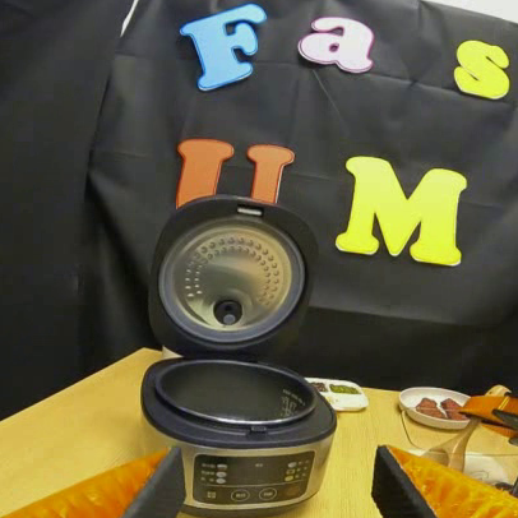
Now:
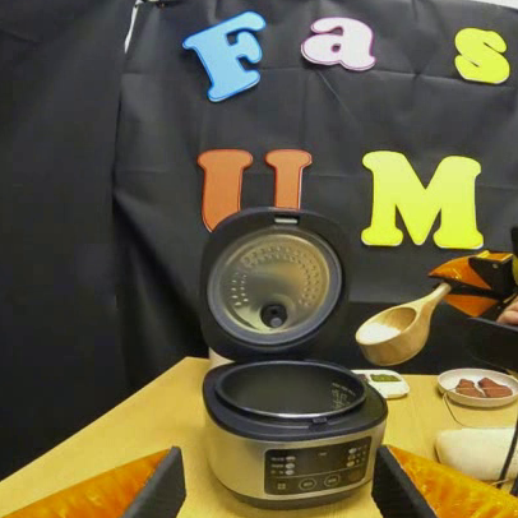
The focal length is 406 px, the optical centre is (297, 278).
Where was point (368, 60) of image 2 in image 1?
[364, 63]
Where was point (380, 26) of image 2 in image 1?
[383, 30]
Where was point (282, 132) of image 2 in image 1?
[268, 127]
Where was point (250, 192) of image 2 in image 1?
[227, 184]
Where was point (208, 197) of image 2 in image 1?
[183, 186]
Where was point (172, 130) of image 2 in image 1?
[157, 116]
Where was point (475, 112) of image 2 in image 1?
[468, 126]
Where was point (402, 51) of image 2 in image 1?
[401, 57]
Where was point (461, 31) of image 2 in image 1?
[464, 42]
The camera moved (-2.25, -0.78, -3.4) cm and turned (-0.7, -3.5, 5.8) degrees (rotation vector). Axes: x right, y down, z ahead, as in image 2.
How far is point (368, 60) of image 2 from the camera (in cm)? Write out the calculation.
Same point in image 1: (364, 63)
Lens distortion: too large to triangulate
Estimated depth ≈ 106.3 cm
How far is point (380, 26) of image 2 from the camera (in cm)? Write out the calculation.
Same point in image 1: (383, 30)
Lens distortion: too large to triangulate
Estimated depth ≈ 104.6 cm
